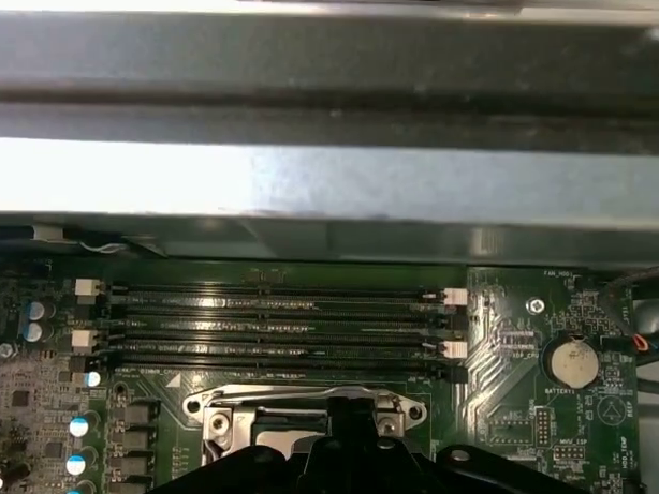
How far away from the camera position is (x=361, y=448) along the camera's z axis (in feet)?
0.375

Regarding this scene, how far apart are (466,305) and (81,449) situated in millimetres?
173

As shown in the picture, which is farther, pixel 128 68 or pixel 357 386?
pixel 357 386

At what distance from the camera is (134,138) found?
1.50 inches

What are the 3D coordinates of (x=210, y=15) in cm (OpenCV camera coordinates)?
(-1.1, -2.1, 3.8)

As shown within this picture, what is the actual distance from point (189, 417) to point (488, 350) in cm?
13.1

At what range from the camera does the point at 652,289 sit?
7.93 inches

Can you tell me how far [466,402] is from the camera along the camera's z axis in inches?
7.10

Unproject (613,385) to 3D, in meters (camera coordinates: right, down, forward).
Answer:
(0.122, 0.060, 0.182)

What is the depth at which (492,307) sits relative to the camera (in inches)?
7.29

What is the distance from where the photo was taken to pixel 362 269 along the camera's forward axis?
0.602ft

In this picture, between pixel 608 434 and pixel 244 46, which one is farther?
pixel 608 434

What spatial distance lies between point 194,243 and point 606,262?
174 mm

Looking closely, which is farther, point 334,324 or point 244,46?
point 334,324

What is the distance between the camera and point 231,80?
38 mm

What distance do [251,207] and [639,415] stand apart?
0.232 meters

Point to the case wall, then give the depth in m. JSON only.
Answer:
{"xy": [326, 195], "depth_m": 0.038}

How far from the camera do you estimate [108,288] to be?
0.573ft
